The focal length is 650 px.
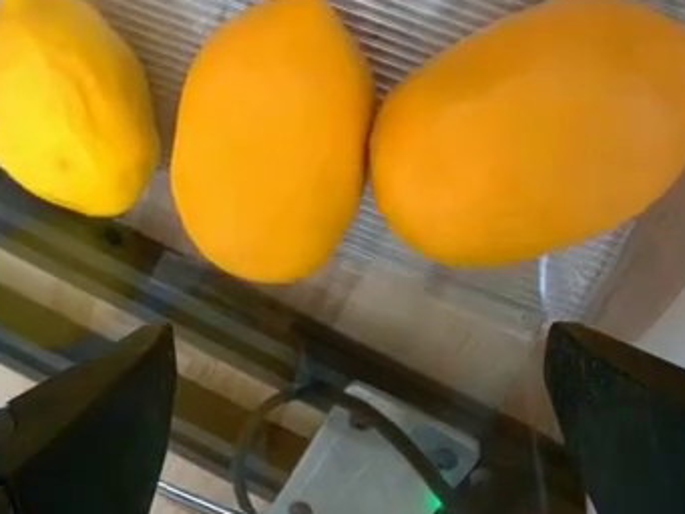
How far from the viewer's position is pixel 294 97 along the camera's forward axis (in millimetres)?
152

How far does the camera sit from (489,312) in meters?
0.22

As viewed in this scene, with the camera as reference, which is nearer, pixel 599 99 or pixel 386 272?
pixel 599 99

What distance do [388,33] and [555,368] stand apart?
4.59 inches

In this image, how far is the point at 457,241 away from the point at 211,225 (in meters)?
0.06

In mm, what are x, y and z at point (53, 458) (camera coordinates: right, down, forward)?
(-30, 21, 65)

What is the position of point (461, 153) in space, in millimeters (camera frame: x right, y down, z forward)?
(26, -23, 146)

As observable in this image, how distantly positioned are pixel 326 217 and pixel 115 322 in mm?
124

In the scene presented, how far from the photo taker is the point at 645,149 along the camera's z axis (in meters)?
0.14

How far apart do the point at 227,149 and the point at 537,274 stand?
110mm

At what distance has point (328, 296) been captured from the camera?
0.23 m

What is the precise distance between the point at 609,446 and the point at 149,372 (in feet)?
0.21

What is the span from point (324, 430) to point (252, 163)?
11.1cm

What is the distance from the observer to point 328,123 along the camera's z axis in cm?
15.5

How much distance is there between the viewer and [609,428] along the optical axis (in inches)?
3.58

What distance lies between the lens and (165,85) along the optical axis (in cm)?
20.5

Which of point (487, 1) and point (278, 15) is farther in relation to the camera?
point (487, 1)

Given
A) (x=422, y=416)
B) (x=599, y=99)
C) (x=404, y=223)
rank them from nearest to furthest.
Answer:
(x=599, y=99)
(x=404, y=223)
(x=422, y=416)

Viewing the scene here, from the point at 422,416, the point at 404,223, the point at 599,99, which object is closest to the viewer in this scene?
the point at 599,99

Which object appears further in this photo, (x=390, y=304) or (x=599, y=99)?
(x=390, y=304)

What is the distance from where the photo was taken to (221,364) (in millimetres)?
248

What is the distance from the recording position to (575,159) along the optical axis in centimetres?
14.1

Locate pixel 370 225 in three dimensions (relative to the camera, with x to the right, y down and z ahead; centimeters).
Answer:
(0.9, -1.0, 21.5)
